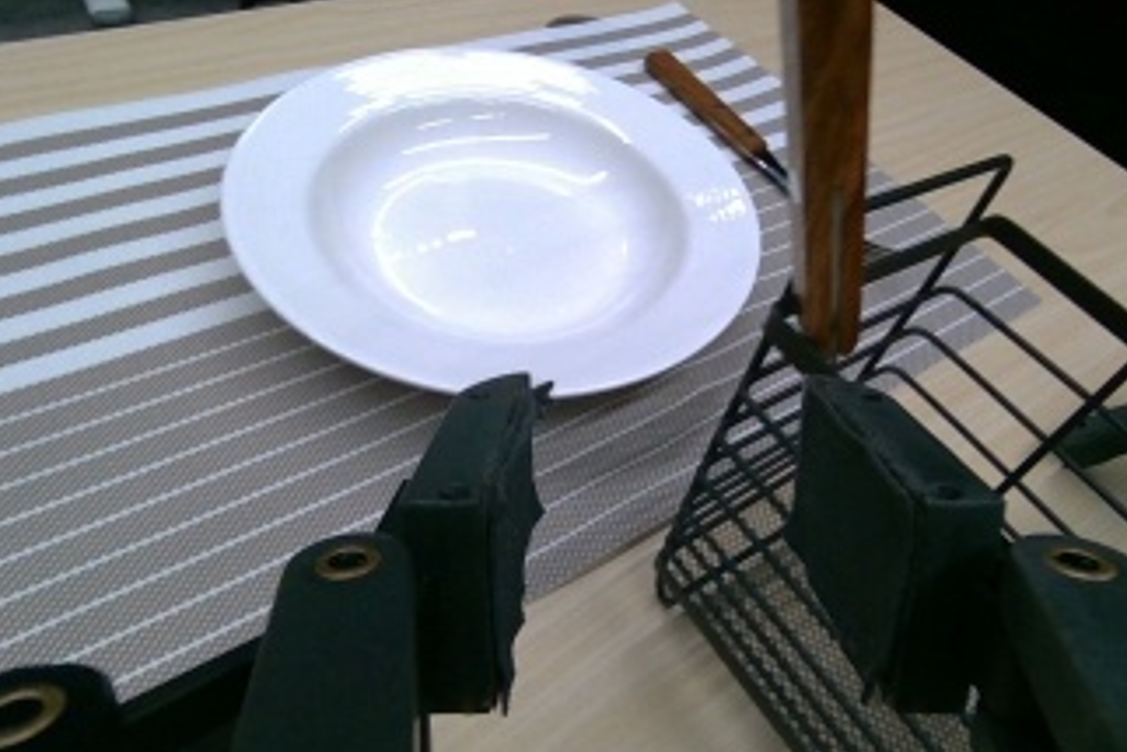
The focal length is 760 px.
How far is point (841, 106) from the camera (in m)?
0.10
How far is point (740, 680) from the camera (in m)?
0.23
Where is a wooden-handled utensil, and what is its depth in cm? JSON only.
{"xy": [831, 155], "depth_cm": 11.0}
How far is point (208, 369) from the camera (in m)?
0.27
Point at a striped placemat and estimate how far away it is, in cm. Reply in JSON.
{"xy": [57, 438], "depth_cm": 24.6}
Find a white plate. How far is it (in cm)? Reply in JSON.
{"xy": [488, 208], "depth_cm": 33.6}
